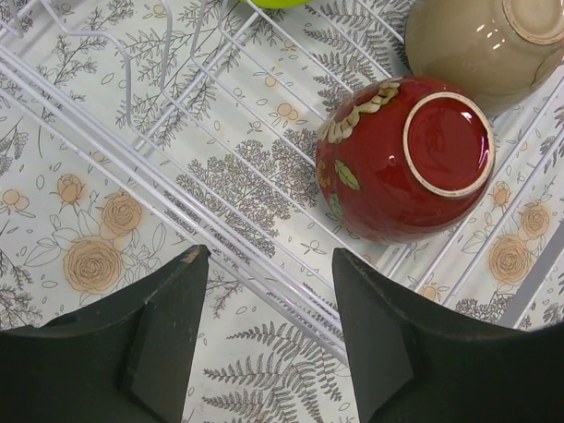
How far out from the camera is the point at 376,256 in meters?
0.284

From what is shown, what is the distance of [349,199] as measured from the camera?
0.739ft

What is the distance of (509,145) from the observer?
1.012ft

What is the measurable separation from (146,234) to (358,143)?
158 millimetres

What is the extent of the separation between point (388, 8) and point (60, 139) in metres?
0.271

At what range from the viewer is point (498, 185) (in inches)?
12.02

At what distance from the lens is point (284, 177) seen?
10.80 inches

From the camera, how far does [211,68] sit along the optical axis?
26.8 centimetres

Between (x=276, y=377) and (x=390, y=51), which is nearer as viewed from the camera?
(x=276, y=377)

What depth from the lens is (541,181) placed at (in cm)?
31.3

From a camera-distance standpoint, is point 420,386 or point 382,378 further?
point 382,378

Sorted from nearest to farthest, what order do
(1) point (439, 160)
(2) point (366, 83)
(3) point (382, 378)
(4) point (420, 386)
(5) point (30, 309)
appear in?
(4) point (420, 386) < (3) point (382, 378) < (1) point (439, 160) < (5) point (30, 309) < (2) point (366, 83)

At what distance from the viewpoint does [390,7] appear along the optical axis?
29.4cm

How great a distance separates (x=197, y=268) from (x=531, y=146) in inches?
12.34

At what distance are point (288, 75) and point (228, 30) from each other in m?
0.056

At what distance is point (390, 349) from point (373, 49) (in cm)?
27.0

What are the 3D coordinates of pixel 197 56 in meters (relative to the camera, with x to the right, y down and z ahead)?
(-0.063, -0.115, 0.267)

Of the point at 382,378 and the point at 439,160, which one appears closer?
the point at 382,378

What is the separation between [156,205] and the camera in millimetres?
258

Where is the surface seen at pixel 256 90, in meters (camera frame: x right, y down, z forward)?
(-0.020, -0.092, 0.273)

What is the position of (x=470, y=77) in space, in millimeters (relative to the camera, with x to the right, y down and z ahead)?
(125, -90, 242)

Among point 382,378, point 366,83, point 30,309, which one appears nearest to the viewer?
point 382,378

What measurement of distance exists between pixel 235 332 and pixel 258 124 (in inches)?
6.13
